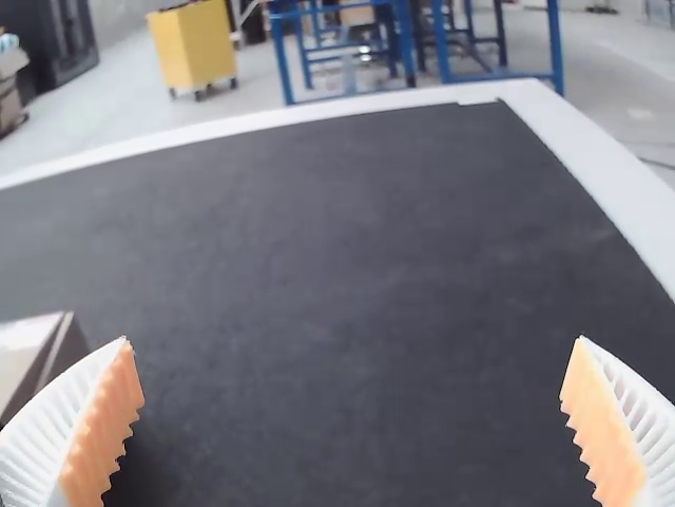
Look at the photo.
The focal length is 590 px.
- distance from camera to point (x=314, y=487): 314 millimetres.
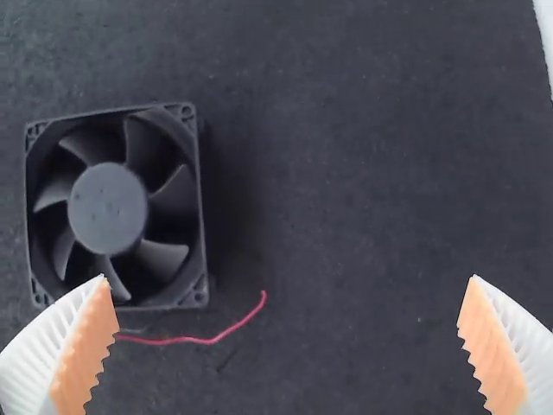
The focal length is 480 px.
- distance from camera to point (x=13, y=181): 232 millimetres.
